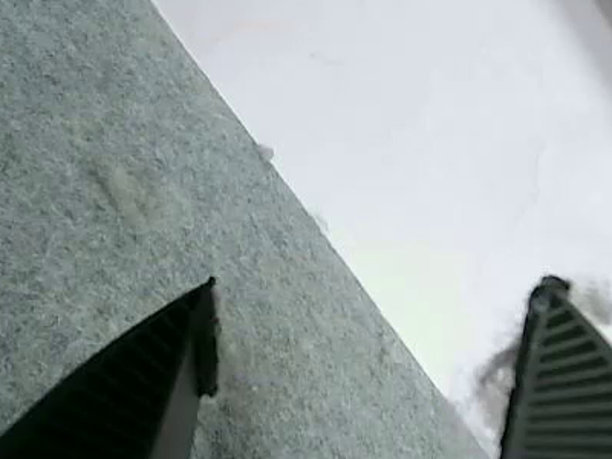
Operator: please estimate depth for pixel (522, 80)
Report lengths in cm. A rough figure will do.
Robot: 44 cm from the camera.
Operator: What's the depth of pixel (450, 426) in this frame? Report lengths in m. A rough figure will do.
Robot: 0.53 m.
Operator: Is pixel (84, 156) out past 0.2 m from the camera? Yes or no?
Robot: Yes
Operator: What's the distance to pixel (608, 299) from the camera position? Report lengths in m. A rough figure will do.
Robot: About 0.49 m.
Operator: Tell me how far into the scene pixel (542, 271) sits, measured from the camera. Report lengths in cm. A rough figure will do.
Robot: Close to 49 cm.
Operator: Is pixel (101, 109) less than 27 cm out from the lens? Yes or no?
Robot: No
